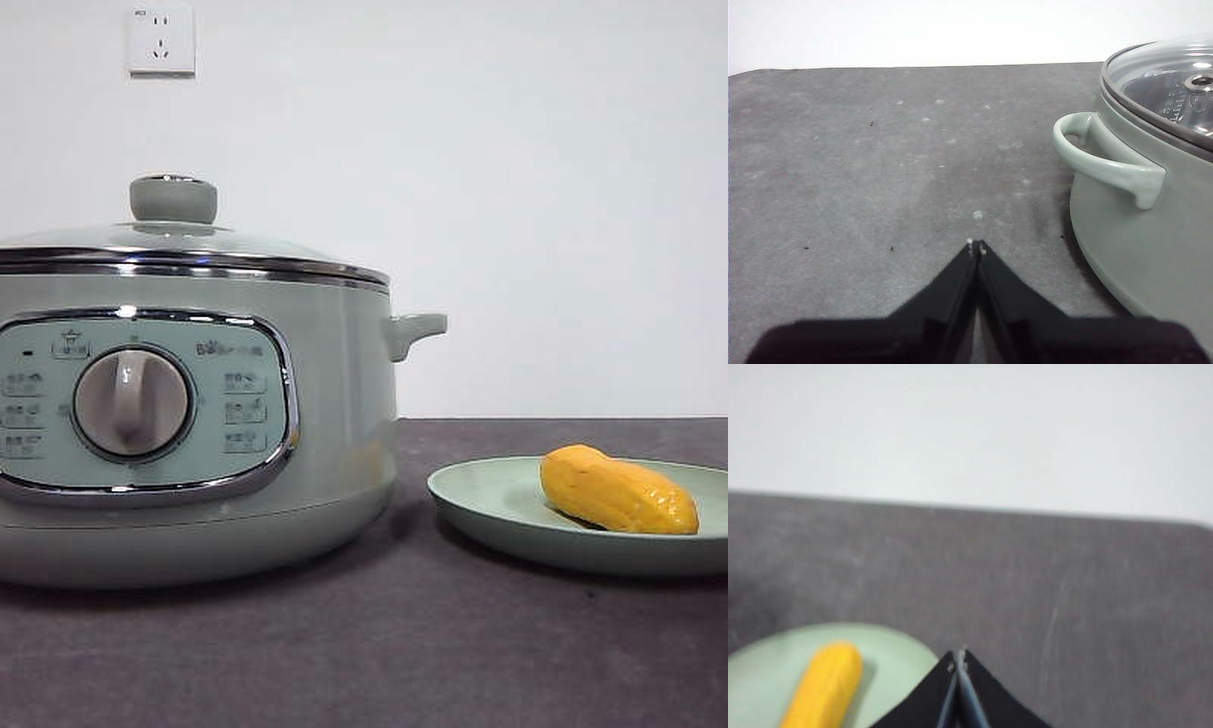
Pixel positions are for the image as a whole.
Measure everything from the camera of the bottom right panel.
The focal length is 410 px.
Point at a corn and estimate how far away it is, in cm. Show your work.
Location: (824, 690)
Edge pixels: (798, 684), (848, 707)
Apparent size = √((848 − 798)² + (707 − 684)²) = 55 px
Actual size ≈ 4.1 cm
Depth = focal length × actual size ÷ apparent size = 410 × 4.1 ÷ 55 = 30.6 cm
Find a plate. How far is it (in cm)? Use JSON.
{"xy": [740, 701], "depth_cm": 33.3}
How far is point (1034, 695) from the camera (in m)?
0.354
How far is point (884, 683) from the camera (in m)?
0.357
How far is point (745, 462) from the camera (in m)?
0.819
